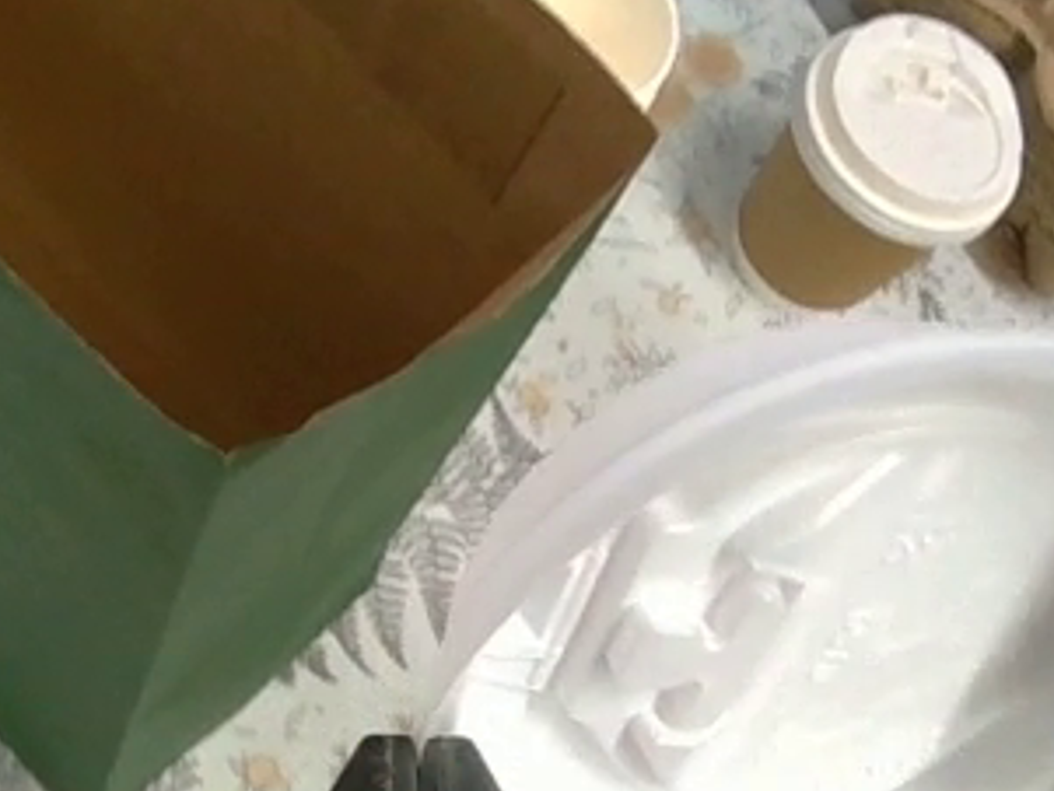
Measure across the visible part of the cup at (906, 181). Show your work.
True size ≈ 7.9 cm
Edge pixels: (793, 127), (992, 223)
Size in the image = √((992 − 793)² + (223 − 127)²) = 221 px
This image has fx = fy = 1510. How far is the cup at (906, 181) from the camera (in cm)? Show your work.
Depth = focal length × true size / size in the image = 1510 × 7.9 / 221 = 54.0 cm
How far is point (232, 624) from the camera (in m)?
0.341
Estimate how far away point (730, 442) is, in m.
0.139
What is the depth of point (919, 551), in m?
0.154
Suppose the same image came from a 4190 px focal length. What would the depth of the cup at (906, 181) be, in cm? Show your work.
Depth = focal length × true size / size in the image = 4190 × 7.9 / 221 = 149.8 cm
